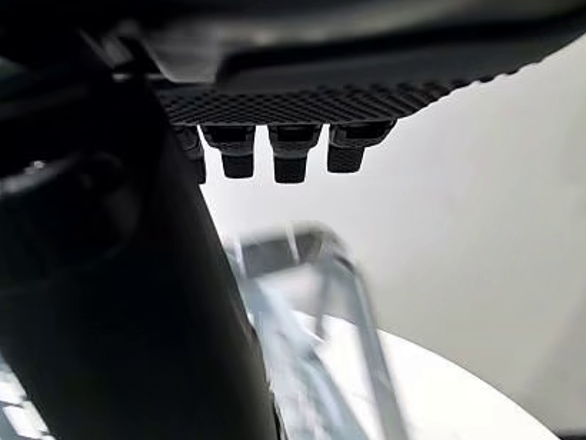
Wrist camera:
Which has the larger distance to the camera, the spot at [319, 100] or the spot at [509, 176]?
Options: the spot at [509, 176] | the spot at [319, 100]
the spot at [509, 176]
Need depth of the spot at [552, 216] from the camera.
Options: 15.4 inches | 25.2 inches
25.2 inches
Give me the range from the camera to the spot at [509, 433].
Options: 17.5 inches | 36.1 inches | 8.4 inches
17.5 inches
